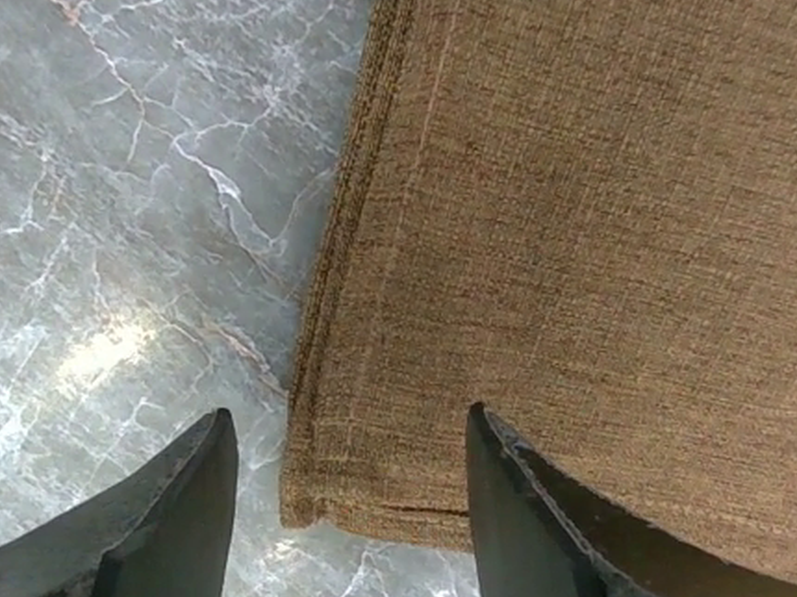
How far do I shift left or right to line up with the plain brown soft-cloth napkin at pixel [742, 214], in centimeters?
right: 7.3
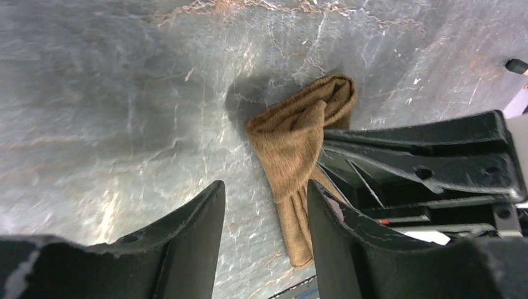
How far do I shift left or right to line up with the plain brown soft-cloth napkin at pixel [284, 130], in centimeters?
right: 1.2
